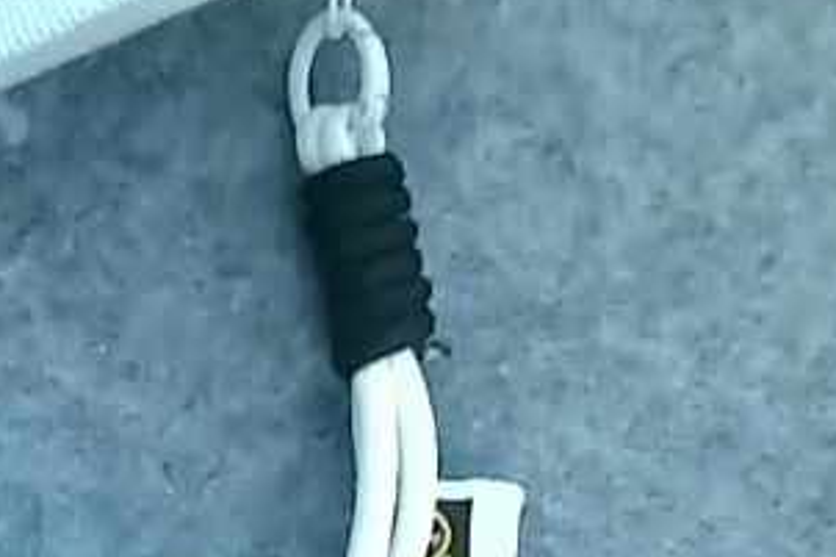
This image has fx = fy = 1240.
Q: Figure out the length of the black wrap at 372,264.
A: It's about 3.1 cm long.
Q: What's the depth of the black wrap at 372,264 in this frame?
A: Close to 19.3 cm.
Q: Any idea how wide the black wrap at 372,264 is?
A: That'd be about 1.6 cm.
